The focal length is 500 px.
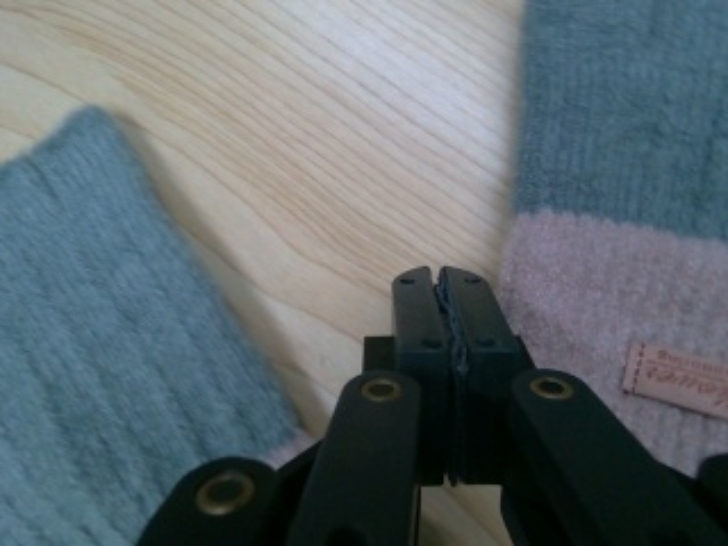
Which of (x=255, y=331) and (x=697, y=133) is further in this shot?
(x=255, y=331)

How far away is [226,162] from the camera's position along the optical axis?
0.13m

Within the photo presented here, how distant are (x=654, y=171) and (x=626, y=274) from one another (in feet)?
0.07

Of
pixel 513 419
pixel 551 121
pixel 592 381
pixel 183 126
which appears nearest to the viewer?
pixel 513 419

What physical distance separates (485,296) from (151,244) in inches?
3.24

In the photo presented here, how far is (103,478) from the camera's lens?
0.381ft

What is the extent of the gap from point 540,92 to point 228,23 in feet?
0.28

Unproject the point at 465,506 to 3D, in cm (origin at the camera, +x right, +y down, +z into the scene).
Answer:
(2.2, 5.0, 10.5)

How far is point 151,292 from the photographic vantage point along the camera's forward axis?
12.2 cm

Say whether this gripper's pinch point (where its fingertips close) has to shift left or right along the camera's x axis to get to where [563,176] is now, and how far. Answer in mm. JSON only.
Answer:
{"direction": "right", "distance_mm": 24}

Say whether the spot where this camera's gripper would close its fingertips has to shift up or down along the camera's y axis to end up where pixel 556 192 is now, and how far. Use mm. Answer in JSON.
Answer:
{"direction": "up", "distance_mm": 25}

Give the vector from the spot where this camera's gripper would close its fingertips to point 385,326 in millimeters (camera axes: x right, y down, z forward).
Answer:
(-10, 4, 7)

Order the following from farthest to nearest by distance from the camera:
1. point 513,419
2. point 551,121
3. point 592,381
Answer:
point 551,121 → point 592,381 → point 513,419

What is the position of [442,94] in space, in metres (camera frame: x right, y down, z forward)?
(0.020, -0.045, 0.125)

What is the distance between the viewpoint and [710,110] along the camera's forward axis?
9.6cm

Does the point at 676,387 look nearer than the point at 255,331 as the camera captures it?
Yes

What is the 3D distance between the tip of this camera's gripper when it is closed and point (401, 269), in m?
0.01

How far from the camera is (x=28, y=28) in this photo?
5.80 inches

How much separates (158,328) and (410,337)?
0.231ft

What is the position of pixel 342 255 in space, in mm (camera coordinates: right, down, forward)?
(-5, -4, 123)

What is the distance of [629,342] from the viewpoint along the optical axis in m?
0.09

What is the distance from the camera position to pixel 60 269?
128 millimetres

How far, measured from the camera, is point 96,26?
14.4 centimetres

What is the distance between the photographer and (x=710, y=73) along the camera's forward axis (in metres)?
0.11

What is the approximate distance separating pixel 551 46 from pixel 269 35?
7.4 cm

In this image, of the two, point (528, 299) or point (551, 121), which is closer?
point (528, 299)
